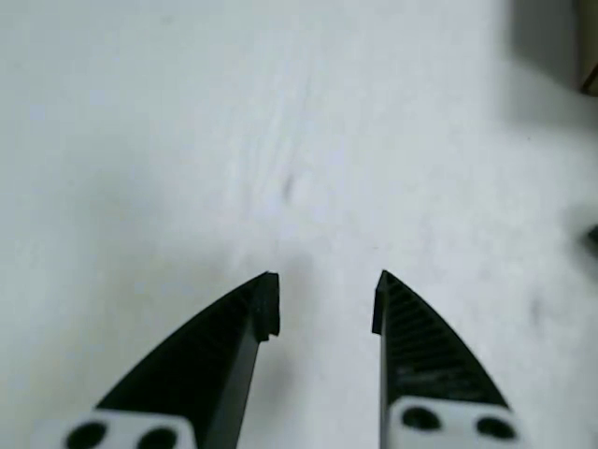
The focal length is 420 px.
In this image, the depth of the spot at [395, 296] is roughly 4.7 in.
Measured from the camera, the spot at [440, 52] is 8.3 in away.
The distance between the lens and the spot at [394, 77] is 8.2 in.
